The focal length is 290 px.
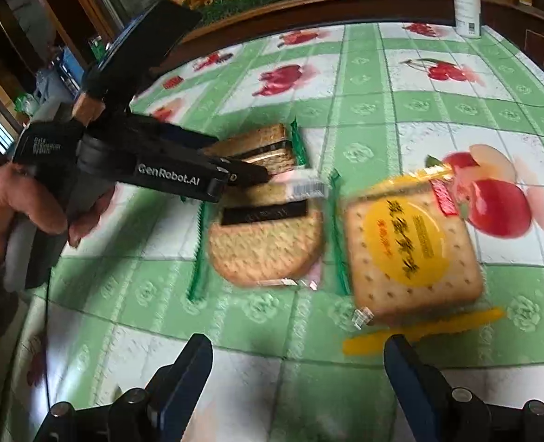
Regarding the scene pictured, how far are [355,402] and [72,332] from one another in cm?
24.7

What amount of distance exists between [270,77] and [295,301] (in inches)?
12.22

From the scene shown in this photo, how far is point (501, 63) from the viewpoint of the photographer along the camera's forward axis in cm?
24.5

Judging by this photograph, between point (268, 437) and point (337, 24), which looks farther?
point (337, 24)

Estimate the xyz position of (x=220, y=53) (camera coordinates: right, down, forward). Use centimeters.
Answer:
(-11.3, -35.2, 51.8)

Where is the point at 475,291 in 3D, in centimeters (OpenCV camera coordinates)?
(9.5, 3.0, 10.5)

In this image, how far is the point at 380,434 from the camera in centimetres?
9.6

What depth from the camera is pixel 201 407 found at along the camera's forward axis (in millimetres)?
132

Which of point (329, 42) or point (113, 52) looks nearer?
point (113, 52)

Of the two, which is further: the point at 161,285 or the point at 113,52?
the point at 161,285

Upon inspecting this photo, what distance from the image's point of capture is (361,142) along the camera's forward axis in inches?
8.50

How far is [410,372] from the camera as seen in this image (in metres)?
0.074

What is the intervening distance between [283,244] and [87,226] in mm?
133

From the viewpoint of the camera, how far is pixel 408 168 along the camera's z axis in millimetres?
184

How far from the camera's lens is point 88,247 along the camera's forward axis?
26.9cm

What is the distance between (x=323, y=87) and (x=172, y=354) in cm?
29.2

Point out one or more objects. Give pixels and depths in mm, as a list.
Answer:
- green fruit-print table (533, 365): 83 mm
- yellow pack (412, 245): 130 mm

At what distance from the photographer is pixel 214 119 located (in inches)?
12.70
